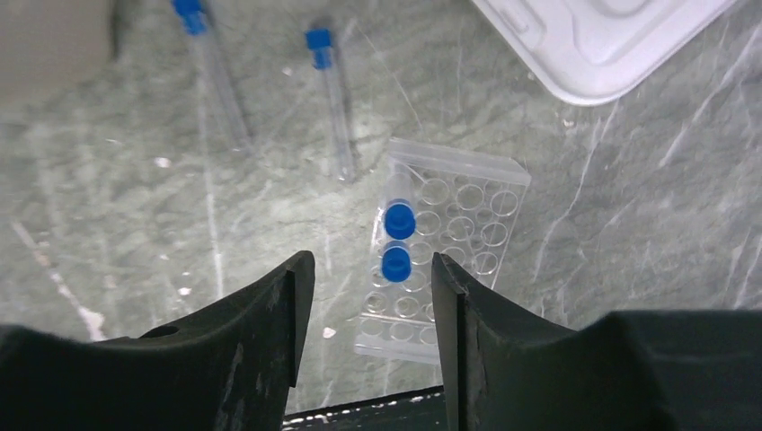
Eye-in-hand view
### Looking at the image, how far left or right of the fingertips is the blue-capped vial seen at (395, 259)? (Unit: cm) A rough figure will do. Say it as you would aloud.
Right by one centimetre

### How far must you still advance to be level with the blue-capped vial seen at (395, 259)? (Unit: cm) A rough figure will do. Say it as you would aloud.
One centimetre

